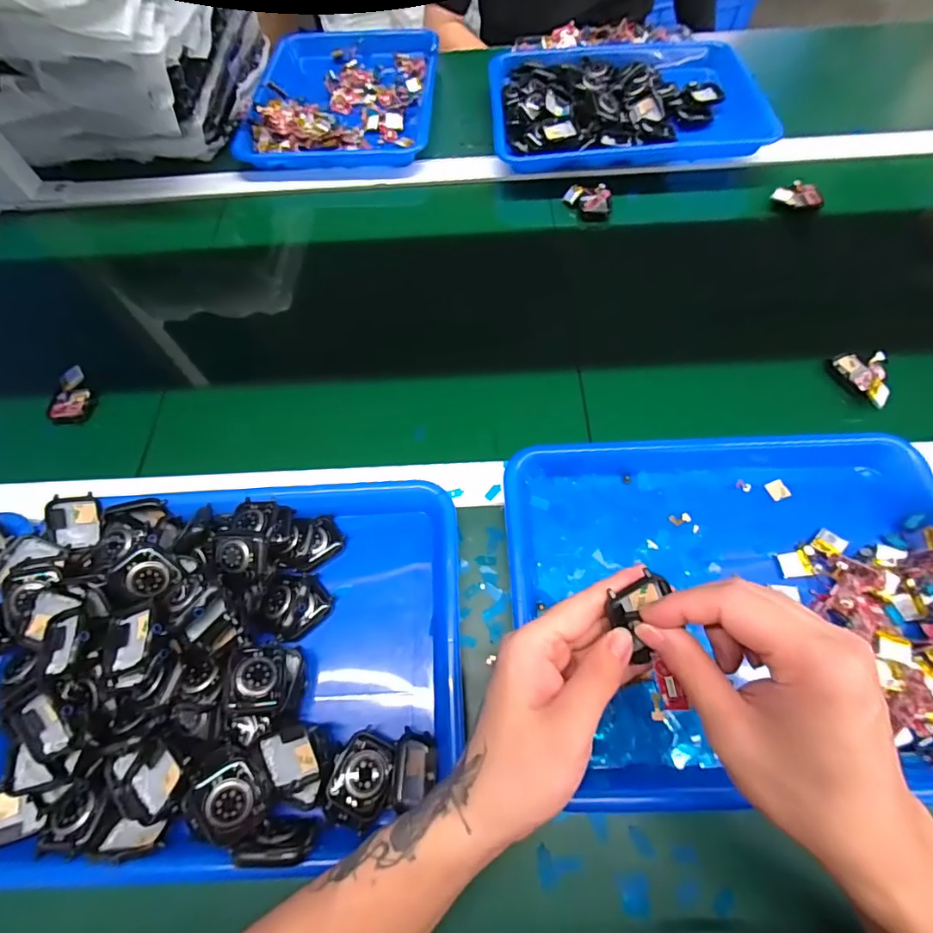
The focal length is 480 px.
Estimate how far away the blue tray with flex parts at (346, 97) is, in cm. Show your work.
Opposite edges: (238, 128), (431, 123)
Real size ≈ 27.6 cm
Size in the image = √((431 − 238)² + (128 − 123)²) = 193 px
Depth = focal length × real size ÷ size in the image = 480 × 27.6 ÷ 193 = 68.6 cm
